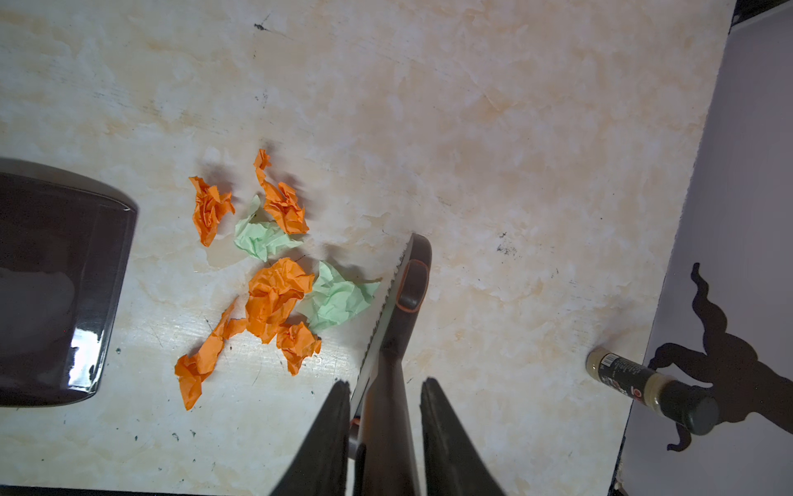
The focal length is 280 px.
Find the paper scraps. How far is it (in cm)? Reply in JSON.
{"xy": [275, 296], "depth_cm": 25.7}
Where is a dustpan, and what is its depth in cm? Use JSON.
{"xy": [56, 279], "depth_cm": 22.6}
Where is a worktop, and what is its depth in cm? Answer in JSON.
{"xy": [514, 128], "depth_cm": 31.8}
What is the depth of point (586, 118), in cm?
34.0
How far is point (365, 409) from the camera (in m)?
0.080
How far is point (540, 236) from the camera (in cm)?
33.6
